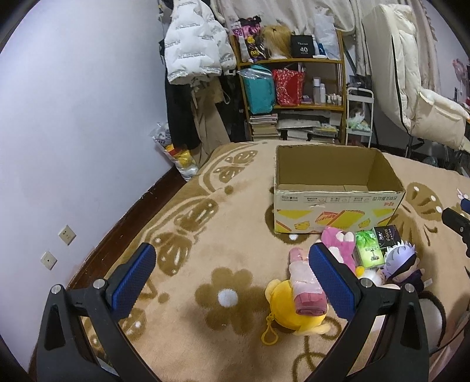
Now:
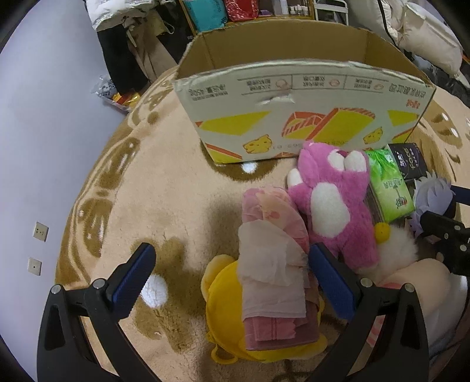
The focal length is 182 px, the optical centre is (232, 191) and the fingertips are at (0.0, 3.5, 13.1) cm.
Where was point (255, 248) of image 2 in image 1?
[300, 271]
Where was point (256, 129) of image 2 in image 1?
[304, 217]
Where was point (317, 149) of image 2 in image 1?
[331, 230]
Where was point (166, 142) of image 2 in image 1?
[242, 211]
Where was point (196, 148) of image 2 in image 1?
[263, 220]
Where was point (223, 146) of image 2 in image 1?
[285, 223]
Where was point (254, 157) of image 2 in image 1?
[297, 231]
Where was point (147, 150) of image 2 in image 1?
[227, 213]
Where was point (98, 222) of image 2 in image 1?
[175, 251]
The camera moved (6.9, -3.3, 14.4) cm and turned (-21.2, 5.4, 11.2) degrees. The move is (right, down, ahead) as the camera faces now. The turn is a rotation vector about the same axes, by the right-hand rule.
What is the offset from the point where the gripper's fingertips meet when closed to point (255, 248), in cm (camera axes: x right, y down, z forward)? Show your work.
In image 1: (300, 271)
Lens distortion: too large to triangulate
Depth by eye ≈ 11.0 cm
Right of the camera ≈ 1.5 cm
Down from the camera ≈ 3.6 cm
Offset = (right, down, depth) − fingertips = (1.5, 3.6, 11.0) − (0.0, 3.5, 13.1) = (1.5, 0.1, -2.1) cm
Is that point where the fingertips would close? yes
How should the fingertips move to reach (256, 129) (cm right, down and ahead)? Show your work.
In image 1: (304, 217)
Lens distortion: too large to triangulate
Depth by eye ≈ 14.5 cm
Right of the camera ≈ 2.0 cm
Down from the camera ≈ -5.2 cm
Offset = (right, down, depth) − fingertips = (2.0, -5.2, 14.5) − (0.0, 3.5, 13.1) = (2.0, -8.7, 1.4) cm
Is that point where the fingertips would close? no
